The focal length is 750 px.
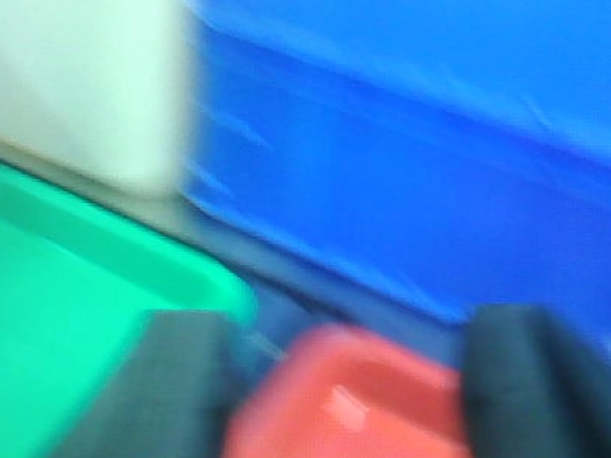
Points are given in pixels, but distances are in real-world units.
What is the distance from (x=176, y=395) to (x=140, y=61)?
0.51 m

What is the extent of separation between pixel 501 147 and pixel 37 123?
1.269 feet

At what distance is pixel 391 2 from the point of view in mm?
470

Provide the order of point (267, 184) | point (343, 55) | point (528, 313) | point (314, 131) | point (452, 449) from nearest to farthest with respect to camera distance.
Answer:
point (528, 313)
point (452, 449)
point (343, 55)
point (314, 131)
point (267, 184)

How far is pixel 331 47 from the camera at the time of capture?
1.655ft

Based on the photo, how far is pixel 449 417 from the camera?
0.46 meters

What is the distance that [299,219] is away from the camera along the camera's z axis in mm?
585

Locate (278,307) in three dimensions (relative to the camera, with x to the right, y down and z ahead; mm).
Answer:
(-19, 56, 550)

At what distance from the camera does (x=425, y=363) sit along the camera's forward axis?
1.550ft

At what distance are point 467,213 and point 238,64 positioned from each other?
198mm

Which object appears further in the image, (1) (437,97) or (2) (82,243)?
(2) (82,243)

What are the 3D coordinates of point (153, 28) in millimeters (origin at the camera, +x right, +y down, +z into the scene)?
(-111, -148, 548)

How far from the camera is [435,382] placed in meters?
0.46

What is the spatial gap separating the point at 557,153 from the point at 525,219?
5.3 centimetres

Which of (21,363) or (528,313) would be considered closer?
(528,313)

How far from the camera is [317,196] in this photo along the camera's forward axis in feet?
1.86

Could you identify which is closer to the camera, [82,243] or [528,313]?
[528,313]

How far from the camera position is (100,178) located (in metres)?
0.64

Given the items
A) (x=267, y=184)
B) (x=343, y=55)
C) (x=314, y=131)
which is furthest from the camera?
(x=267, y=184)

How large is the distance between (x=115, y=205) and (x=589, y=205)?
0.37 m

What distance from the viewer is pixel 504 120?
0.47 meters

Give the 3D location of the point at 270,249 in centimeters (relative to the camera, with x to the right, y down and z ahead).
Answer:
(-2.7, 1.6, 60.2)

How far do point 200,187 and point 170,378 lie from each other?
0.54 metres
